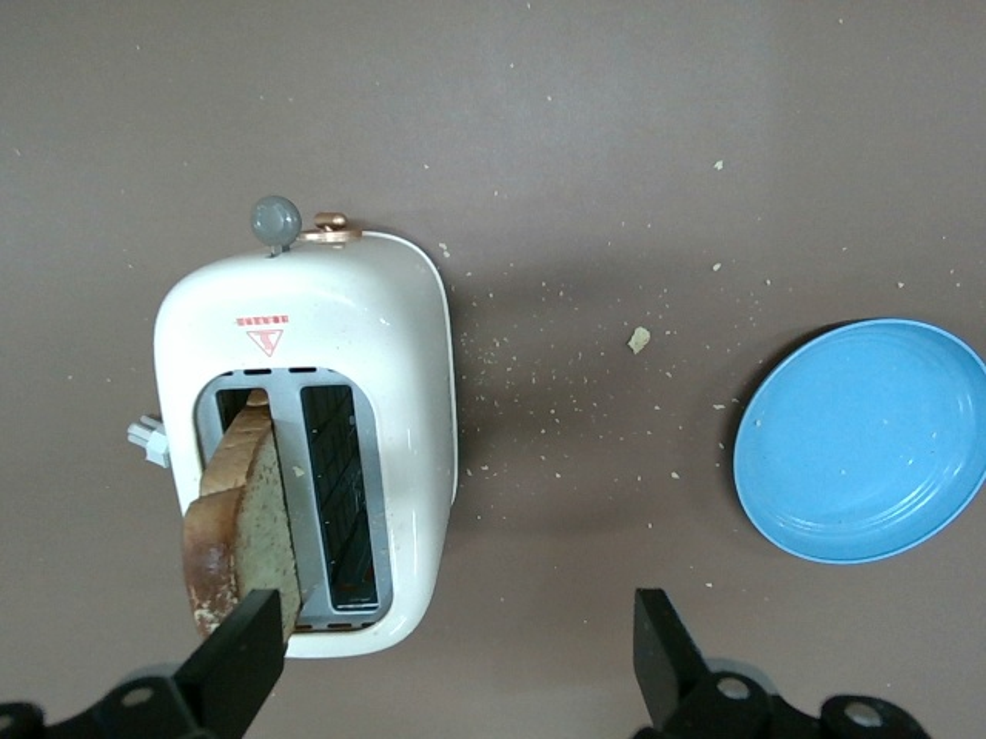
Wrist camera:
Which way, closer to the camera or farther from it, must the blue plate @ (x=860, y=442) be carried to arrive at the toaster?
Closer
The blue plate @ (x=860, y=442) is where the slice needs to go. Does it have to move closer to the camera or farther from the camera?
Farther
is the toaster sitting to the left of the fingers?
Yes
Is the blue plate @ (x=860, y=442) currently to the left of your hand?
No
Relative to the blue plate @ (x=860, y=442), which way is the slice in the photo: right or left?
Left
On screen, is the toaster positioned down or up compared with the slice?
Up
